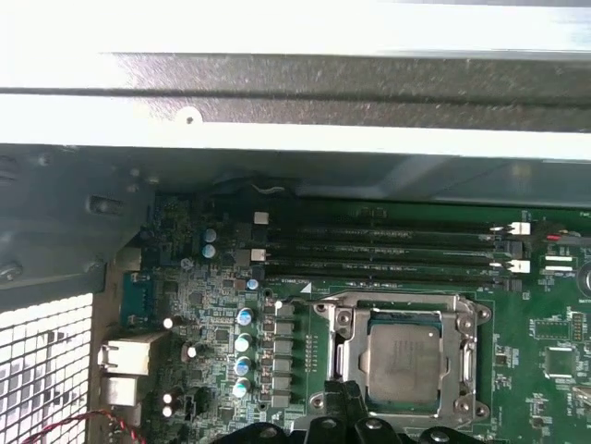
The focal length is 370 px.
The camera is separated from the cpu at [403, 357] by 204 millimeters.
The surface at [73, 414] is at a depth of 173 millimeters.
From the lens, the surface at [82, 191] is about 128 millimeters away.
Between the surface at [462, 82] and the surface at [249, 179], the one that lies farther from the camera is the surface at [249, 179].
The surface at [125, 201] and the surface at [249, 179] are 59 millimeters apart.
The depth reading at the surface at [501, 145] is 70 millimeters.
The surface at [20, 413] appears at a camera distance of 141 millimeters.
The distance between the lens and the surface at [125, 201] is 157 millimeters.
